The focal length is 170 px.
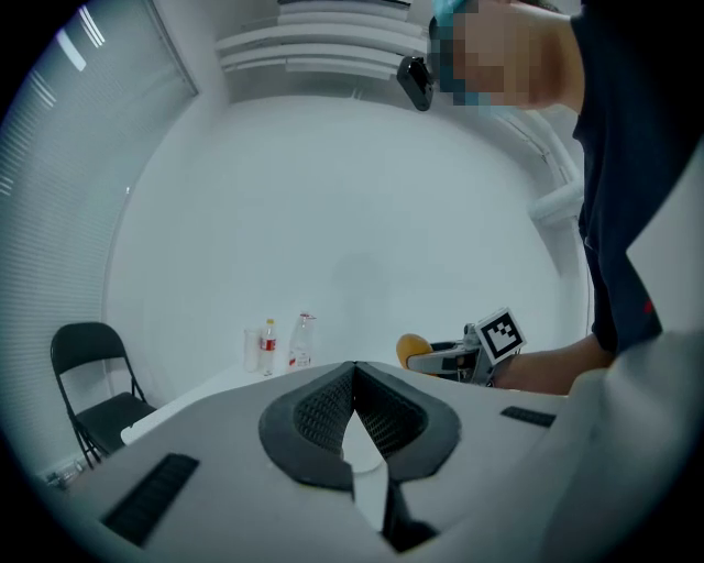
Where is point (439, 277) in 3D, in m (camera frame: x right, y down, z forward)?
(0.445, -0.018, 0.795)

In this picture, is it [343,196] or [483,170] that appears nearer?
[343,196]

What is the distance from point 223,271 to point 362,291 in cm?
68.0

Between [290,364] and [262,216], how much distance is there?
710 mm

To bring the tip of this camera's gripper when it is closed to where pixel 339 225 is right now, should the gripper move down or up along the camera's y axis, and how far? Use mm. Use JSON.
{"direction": "up", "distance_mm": 319}

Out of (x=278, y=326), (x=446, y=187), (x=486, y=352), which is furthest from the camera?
(x=446, y=187)

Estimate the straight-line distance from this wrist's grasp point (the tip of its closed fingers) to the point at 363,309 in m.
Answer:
0.64

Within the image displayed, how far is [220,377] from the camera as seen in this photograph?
1.584 ft

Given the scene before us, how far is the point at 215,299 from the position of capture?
2.183 feet

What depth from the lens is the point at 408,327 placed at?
0.75 m

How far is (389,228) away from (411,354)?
0.66 meters

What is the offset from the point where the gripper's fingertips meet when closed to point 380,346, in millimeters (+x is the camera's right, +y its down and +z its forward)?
(118, 251, 620)

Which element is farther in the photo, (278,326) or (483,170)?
(483,170)

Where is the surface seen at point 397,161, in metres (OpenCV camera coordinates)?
(0.272, -0.729, 0.859)

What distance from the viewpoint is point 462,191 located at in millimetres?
885

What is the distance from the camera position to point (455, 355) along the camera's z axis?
226 millimetres

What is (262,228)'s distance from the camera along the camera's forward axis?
735 mm

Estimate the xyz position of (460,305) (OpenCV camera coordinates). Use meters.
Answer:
(0.575, 0.129, 0.793)

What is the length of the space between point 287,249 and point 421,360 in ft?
2.30

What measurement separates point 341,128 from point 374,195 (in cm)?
58.8

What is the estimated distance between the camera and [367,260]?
0.77 m

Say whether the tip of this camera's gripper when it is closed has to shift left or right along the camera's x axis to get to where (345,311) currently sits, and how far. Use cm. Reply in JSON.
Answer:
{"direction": "left", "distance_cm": 3.8}

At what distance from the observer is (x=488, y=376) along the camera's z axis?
19.2cm

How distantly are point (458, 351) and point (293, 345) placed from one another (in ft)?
1.98

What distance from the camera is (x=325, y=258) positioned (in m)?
0.75

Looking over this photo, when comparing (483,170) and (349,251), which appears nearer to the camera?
(349,251)

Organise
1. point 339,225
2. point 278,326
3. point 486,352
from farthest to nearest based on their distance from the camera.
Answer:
1. point 339,225
2. point 278,326
3. point 486,352
